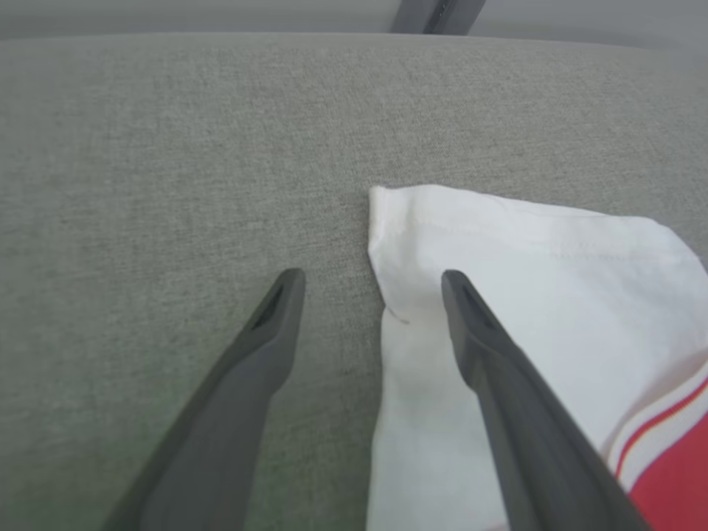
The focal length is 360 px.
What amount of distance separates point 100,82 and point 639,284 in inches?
9.24

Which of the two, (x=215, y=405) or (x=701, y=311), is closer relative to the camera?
(x=215, y=405)

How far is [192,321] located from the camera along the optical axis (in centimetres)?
12.1

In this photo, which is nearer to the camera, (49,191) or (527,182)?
(49,191)

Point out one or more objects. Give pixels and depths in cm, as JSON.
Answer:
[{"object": "white sleeve", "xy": [541, 280], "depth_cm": 13.8}]

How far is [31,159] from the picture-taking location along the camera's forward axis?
0.430 feet

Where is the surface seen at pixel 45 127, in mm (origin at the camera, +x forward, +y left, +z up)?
(136, 113, 50)

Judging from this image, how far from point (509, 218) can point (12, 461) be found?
18.0 cm

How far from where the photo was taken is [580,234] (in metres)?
0.147

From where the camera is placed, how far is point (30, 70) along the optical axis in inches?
5.68

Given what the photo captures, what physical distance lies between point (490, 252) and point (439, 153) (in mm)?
49

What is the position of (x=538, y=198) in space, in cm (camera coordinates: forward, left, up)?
(15.2, -8.2, 3.0)

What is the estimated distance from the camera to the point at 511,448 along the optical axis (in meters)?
0.062

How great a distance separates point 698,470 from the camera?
12.4 centimetres

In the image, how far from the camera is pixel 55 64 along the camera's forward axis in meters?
0.147

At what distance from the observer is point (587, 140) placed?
169 millimetres

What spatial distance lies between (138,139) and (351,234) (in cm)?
8.7

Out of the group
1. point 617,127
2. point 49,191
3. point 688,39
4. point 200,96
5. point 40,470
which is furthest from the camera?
point 688,39
